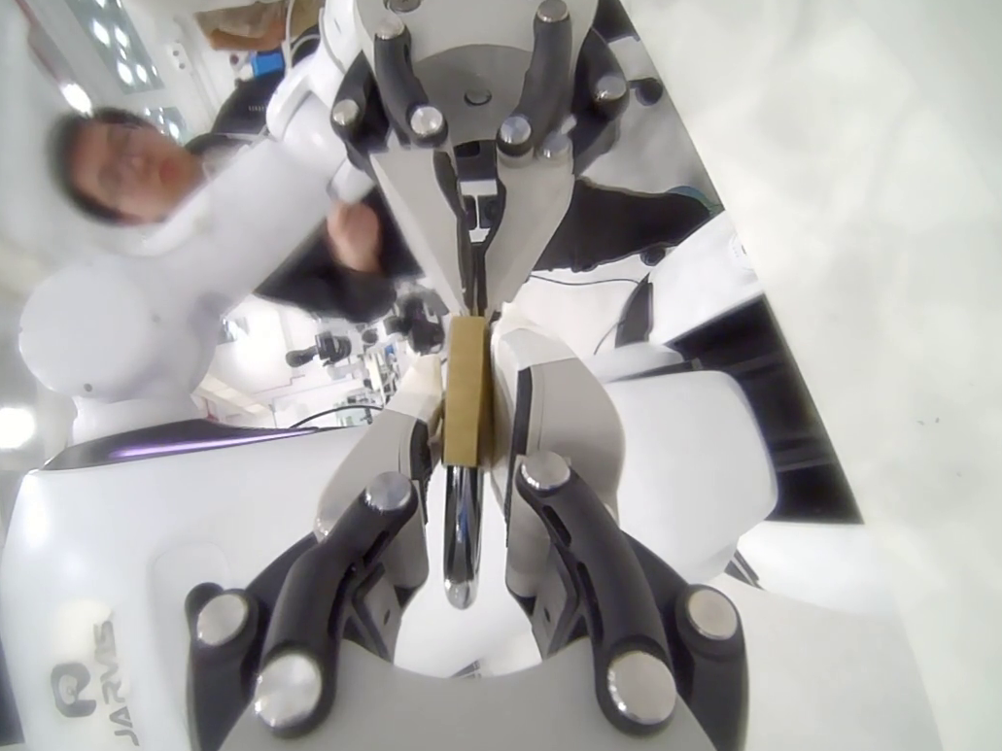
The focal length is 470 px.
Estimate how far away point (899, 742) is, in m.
0.949
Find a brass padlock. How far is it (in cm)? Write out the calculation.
Location: (467, 389)
Endpoints: (466, 466), (470, 316)
Apparent span = √((470 − 466)² + (466 − 316)²) = 150 px
Actual span ≈ 3.6 cm
Distance from the camera = focal length × actual span ÷ apparent span = 470 × 3.6 ÷ 150 = 11.3 cm
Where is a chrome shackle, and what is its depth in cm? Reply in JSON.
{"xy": [460, 540], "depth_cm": 10.3}
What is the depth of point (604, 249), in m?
0.869
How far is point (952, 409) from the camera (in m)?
0.224
